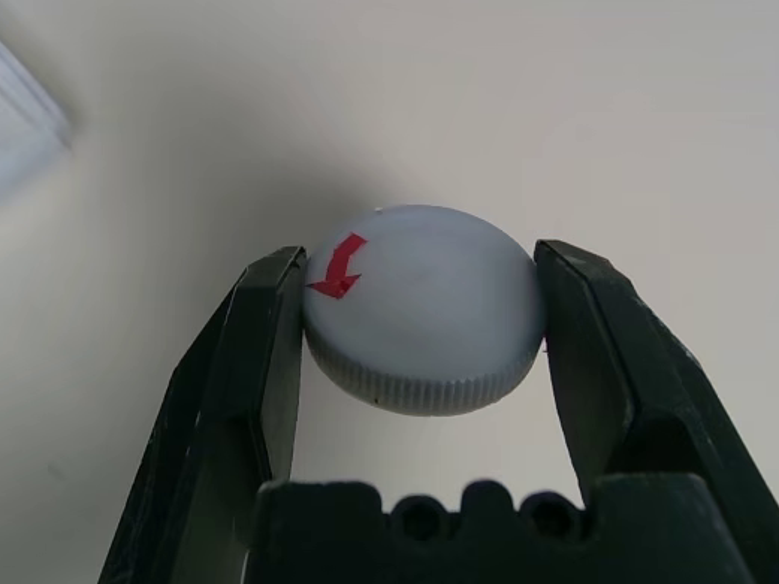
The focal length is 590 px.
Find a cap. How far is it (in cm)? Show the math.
Position in the image: (422, 306)
Edge pixels: (304, 310), (542, 310)
Apparent size = 542 - 304 = 238 px
Real size ~ 4.7 cm
Distance = focal length * real size / apparent size = 590 * 4.7 / 238 = 11.7 cm
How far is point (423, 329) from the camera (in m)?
0.110
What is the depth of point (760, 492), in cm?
6.5
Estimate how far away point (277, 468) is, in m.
0.087
